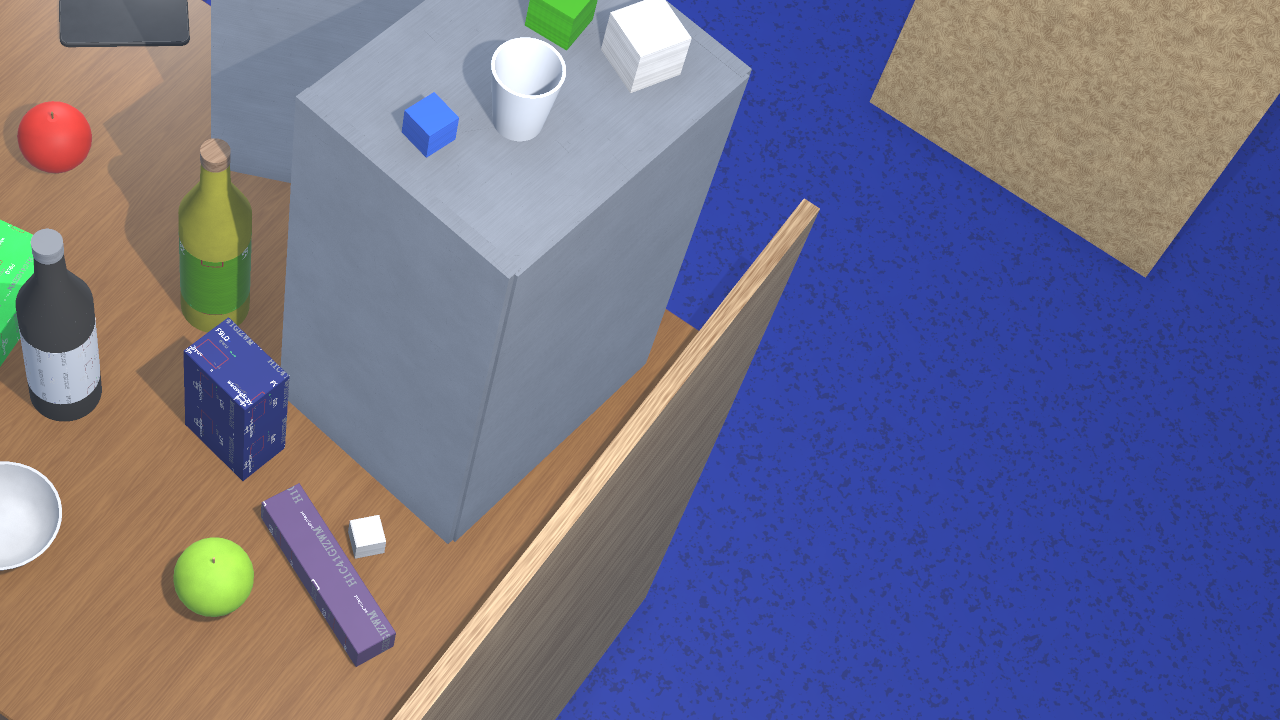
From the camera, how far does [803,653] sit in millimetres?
3067

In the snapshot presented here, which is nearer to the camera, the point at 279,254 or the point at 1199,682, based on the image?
the point at 279,254

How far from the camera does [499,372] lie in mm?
1959

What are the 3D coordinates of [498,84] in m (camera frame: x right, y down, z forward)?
(-0.121, -0.236, 1.804)

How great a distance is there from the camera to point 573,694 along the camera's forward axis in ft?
9.743

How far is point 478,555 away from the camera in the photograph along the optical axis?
2.270m

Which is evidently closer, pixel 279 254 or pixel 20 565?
pixel 20 565

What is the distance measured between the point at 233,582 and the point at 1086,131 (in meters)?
1.749

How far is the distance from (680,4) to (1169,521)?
1197mm

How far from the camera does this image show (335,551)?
220.1cm

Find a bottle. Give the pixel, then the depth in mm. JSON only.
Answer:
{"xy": [215, 244], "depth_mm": 2188}

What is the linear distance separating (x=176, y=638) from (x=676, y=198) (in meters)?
0.689

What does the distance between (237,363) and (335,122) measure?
0.395m

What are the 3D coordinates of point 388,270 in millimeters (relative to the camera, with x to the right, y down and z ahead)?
(-233, -83, 1947)

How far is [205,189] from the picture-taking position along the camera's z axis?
214.4cm

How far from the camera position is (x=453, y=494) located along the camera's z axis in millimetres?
2174

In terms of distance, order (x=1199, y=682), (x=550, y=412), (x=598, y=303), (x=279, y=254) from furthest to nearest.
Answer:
(x=1199, y=682) > (x=279, y=254) > (x=550, y=412) > (x=598, y=303)

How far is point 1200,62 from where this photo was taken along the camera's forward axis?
122.37 inches

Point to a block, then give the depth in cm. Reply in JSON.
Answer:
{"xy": [645, 43], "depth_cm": 188.1}
